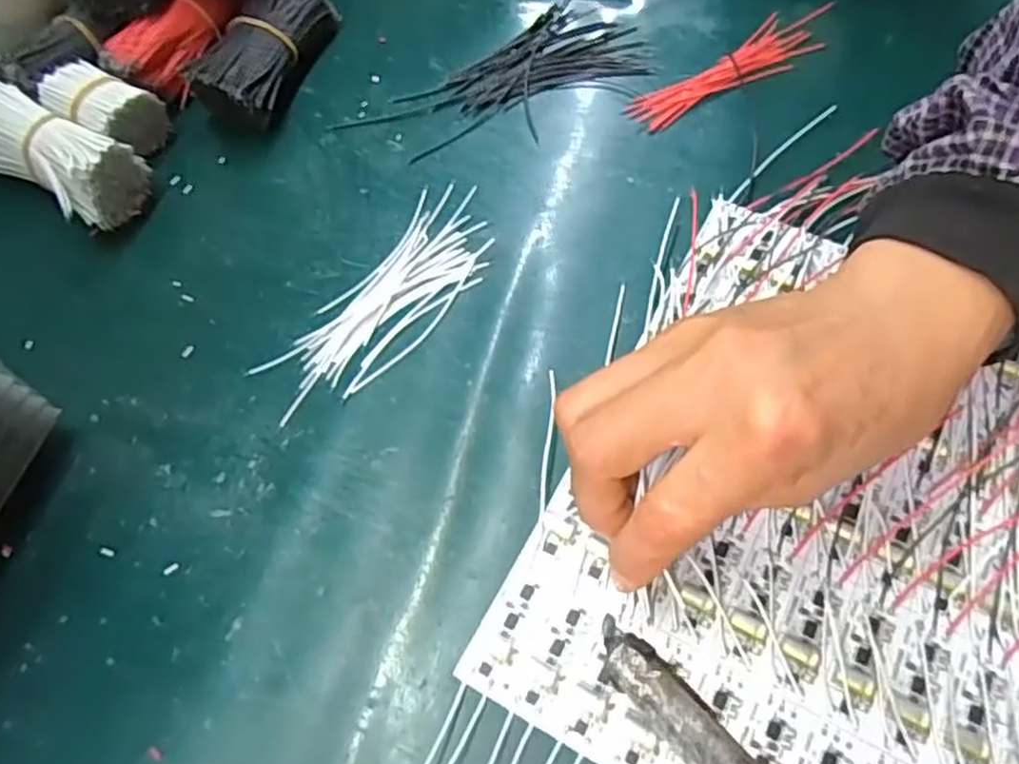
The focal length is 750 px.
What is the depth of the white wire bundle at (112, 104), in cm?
36.6
